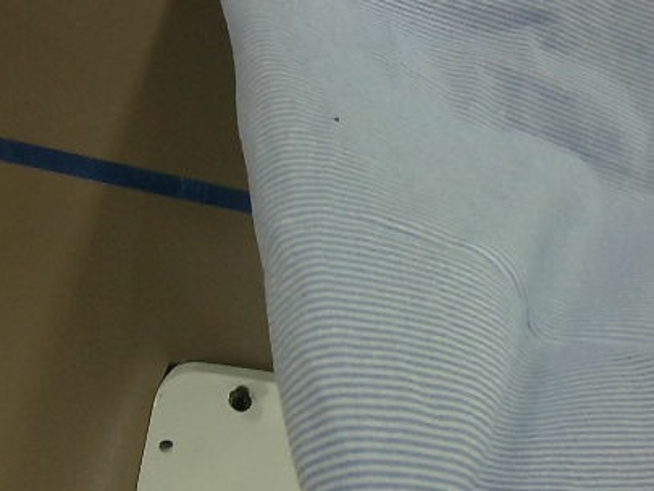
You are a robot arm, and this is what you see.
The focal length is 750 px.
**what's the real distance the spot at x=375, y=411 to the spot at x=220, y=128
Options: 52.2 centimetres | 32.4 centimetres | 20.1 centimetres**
20.1 centimetres

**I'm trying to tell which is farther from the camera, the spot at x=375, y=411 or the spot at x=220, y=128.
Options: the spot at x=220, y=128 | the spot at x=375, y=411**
the spot at x=220, y=128

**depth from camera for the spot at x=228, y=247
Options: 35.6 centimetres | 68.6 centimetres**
35.6 centimetres

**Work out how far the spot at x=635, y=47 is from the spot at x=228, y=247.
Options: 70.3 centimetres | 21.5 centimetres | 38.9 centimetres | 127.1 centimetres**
21.5 centimetres

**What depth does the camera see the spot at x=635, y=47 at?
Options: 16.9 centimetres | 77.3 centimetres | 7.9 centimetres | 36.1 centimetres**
36.1 centimetres

